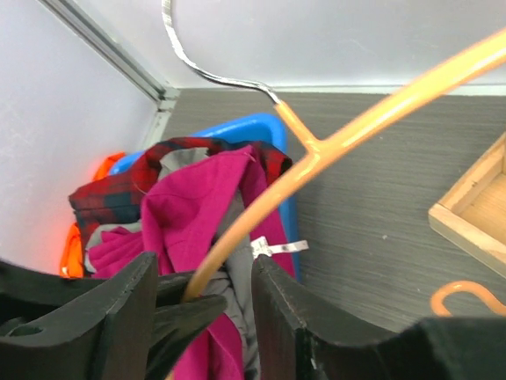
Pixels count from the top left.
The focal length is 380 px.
1. Which direction, right or left, would a robot push the grey garment located at <133, 226> to get it to the blue bin located at <259, 127>?
right
2. Ignoring left and right, is the grey garment located at <133, 226> up or down from the blue bin located at <259, 127> in the picture?
down
